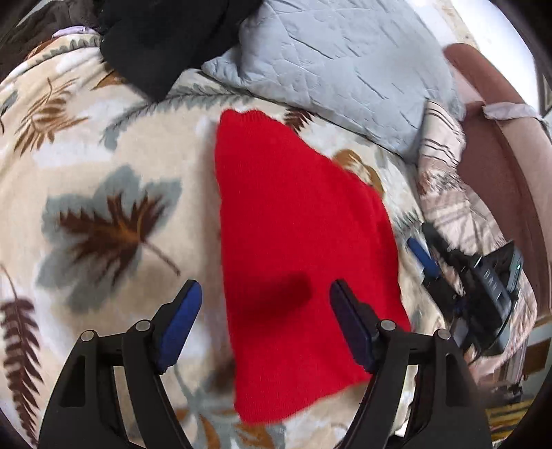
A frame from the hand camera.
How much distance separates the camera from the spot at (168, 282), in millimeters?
Roughly 158 mm.
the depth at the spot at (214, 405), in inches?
5.1 in, roughly.
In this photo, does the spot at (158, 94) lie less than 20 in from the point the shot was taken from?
yes
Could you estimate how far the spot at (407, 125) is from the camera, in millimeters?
Looks like 348 mm.
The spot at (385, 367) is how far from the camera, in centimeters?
5.0 cm from the camera.
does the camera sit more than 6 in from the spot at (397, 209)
yes
